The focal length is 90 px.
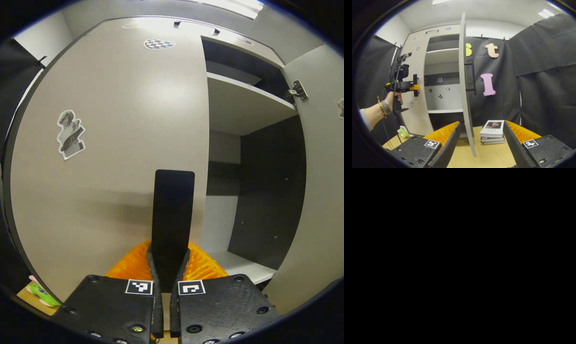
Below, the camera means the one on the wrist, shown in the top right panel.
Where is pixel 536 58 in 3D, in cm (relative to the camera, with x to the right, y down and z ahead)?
(75.3, -34.6, 63.5)

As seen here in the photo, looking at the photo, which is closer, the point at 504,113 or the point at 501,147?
the point at 501,147

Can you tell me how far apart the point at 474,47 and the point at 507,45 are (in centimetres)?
52.8

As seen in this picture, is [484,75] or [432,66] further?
[484,75]

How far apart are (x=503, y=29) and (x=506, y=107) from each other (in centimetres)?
160.9

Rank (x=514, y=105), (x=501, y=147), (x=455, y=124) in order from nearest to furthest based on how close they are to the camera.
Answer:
(x=455, y=124) → (x=501, y=147) → (x=514, y=105)

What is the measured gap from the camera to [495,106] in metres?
0.995

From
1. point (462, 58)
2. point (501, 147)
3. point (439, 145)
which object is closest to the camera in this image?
point (439, 145)

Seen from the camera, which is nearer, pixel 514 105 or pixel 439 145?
pixel 439 145

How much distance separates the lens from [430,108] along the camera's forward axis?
76.6 cm

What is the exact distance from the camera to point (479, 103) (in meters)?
1.002

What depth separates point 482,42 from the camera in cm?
115.7

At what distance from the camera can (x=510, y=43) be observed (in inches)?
41.69

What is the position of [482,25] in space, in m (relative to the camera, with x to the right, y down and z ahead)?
(0.277, -1.284, 1.244)

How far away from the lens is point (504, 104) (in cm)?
99.4

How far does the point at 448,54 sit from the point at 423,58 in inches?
7.53

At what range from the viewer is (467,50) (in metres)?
1.086

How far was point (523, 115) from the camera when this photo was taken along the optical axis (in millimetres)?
885

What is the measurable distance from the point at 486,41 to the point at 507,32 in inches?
23.53

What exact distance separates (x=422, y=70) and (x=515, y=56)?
1.159 m

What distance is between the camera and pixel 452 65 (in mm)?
781

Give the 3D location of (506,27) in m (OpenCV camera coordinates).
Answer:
(0.778, -1.372, 1.220)

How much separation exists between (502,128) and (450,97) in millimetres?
548
